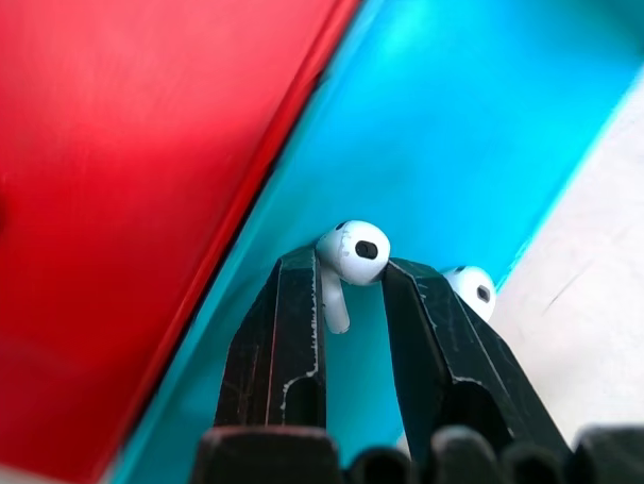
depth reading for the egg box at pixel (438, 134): not in the image
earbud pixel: (351, 261)
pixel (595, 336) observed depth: 13 cm
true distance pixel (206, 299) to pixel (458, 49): 9 cm
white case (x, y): not visible
